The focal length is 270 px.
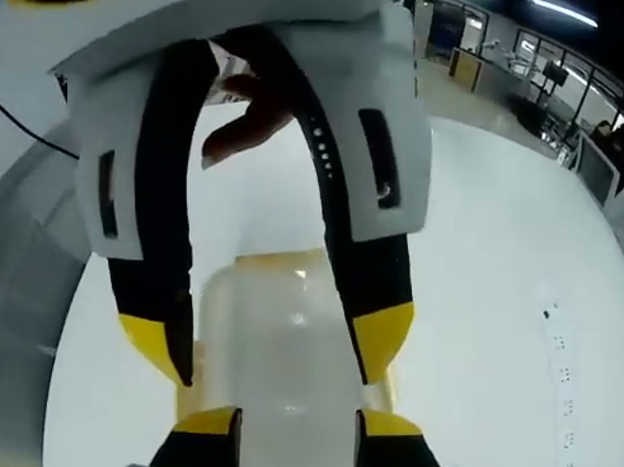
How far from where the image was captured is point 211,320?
0.719ft

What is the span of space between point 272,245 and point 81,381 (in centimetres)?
25.4

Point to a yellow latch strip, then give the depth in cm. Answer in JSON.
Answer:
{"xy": [286, 259], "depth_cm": 26.6}

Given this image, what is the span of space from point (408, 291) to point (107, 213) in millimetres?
94

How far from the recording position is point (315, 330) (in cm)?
21.9

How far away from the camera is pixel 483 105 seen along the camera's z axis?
120.40 inches

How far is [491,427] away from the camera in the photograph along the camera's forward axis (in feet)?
0.515

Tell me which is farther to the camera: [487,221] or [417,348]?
[487,221]

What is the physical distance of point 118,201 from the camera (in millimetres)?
60

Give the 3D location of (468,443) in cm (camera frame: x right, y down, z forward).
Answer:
(14.4, 17.3, 15.0)

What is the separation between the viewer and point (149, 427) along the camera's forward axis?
14.8cm

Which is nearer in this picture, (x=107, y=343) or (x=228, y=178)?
(x=107, y=343)

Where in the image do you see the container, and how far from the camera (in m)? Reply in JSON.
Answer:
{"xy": [289, 361], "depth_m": 0.200}

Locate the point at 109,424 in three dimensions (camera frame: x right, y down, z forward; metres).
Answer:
(-0.181, 0.163, 0.141)

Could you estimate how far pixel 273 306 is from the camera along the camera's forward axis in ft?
0.762

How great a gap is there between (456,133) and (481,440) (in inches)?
22.22

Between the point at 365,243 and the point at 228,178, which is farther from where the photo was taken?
the point at 228,178

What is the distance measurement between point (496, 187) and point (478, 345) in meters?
0.309

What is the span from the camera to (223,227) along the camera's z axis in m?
0.292
